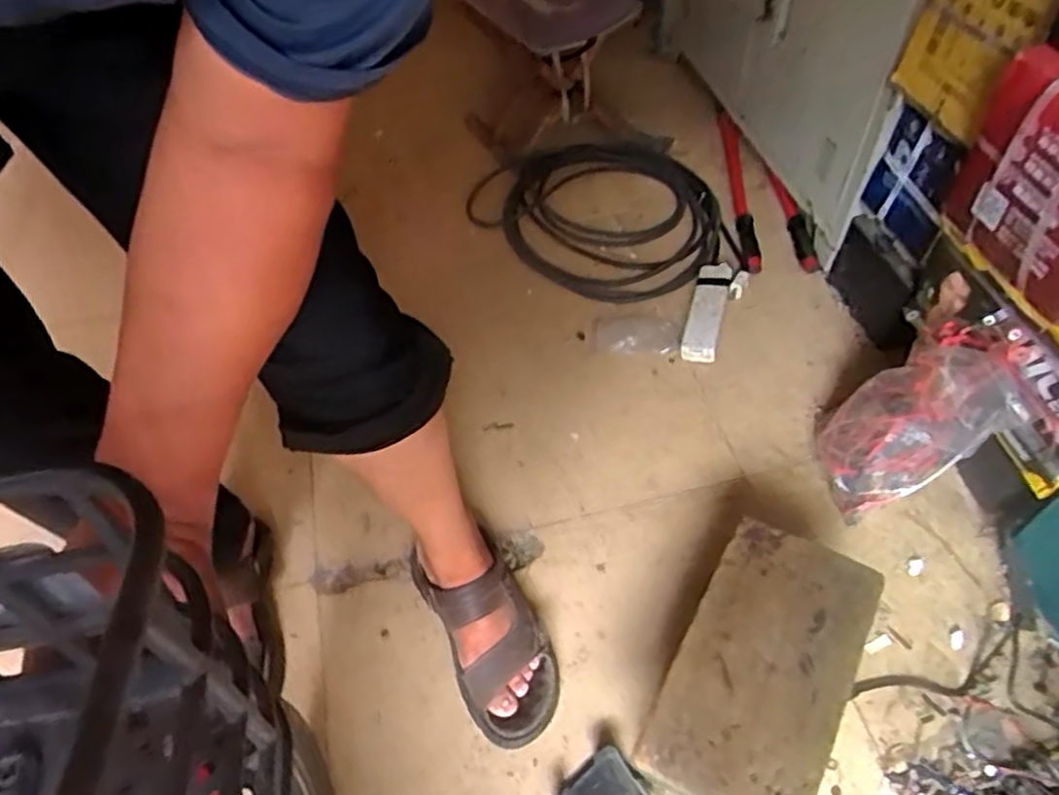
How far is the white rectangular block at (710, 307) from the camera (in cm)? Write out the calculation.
Edge pixels: (716, 264), (695, 362)
Actual span ≈ 16.3 cm
Span in the image = sqrt((716 - 695)^2 + (362 - 264)^2) = 100 px
Focal length ≈ 700 px
Distance = focal length * actual span / span in the image = 700 * 16.3 / 100 = 114.1 cm
